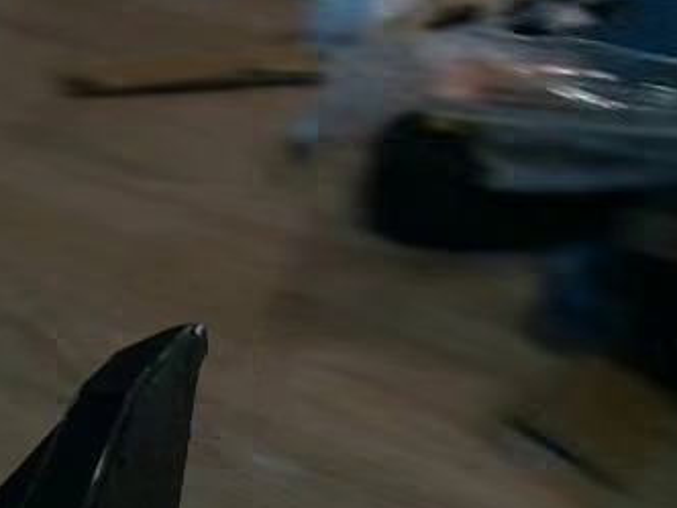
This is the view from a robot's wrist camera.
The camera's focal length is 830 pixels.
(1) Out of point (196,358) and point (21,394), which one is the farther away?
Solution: Point (21,394)
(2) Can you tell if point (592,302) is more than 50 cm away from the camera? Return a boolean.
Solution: False
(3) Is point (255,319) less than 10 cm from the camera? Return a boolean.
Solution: False
